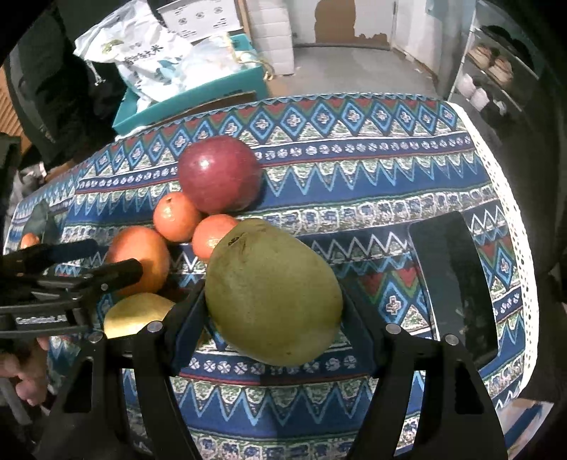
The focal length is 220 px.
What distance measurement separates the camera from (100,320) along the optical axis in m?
0.169

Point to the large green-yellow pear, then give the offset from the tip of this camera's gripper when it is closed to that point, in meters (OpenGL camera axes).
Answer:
(273, 294), offset (-0.001, 0.012, 0.050)

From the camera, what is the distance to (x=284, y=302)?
0.260ft

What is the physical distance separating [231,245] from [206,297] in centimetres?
2.9

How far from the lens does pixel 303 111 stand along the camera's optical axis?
22.6 cm

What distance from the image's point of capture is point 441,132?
194 mm

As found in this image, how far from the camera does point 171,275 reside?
0.634 ft

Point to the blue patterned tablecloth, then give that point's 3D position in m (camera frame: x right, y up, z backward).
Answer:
(372, 184), at (0.099, 0.045, -0.201)

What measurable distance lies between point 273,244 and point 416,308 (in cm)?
15.0

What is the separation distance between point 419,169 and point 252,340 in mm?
230

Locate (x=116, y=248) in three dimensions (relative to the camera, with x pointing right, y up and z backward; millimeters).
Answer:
(-132, -16, -148)

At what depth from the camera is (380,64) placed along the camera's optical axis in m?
0.921

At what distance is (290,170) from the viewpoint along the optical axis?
0.717 feet

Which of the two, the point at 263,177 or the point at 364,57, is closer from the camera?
the point at 263,177

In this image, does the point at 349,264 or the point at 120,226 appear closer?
the point at 349,264

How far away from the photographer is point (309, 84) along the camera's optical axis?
86.4cm

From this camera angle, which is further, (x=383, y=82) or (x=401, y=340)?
(x=383, y=82)

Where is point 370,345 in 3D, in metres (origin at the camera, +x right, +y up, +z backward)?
(0.035, -0.042, -0.066)

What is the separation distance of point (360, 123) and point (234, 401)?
302 millimetres
